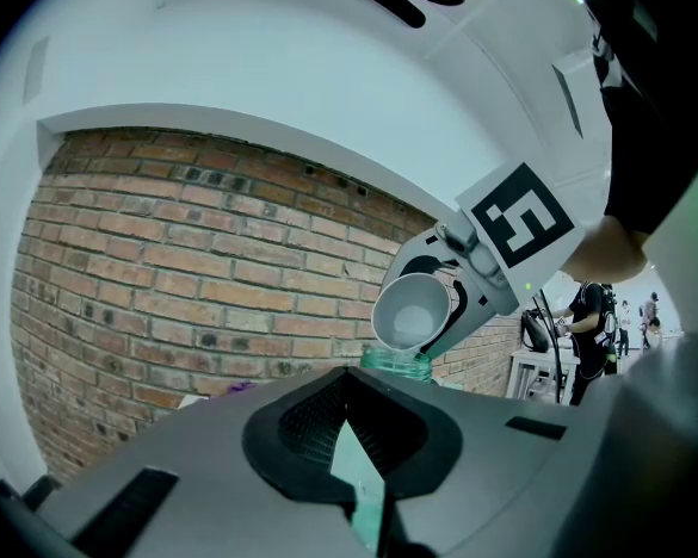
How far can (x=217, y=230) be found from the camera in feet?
1.251

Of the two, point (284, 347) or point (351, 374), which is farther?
point (284, 347)

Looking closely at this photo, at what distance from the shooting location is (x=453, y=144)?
0.639 meters

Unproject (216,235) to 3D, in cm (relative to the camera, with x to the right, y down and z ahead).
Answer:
(-32.6, -10.9, 37.9)

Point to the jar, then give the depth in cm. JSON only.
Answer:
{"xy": [394, 361], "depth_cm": 13.5}

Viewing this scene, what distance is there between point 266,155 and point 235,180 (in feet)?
0.417

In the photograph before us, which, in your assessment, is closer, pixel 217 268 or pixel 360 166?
pixel 217 268

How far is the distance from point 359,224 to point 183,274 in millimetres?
517

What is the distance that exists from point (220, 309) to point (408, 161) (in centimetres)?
69.4

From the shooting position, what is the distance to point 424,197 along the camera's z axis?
0.570 metres

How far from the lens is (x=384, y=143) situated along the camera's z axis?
0.479 m

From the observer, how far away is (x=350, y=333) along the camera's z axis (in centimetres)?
52.0

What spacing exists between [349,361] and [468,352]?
2.388 ft

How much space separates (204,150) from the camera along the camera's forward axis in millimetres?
365

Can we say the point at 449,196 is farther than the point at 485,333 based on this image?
No

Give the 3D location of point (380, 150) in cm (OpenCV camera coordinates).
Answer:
(9.3, -37.7, 46.4)

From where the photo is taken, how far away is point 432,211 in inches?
25.53

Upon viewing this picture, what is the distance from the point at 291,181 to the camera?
481 millimetres

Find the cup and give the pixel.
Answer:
(414, 315)
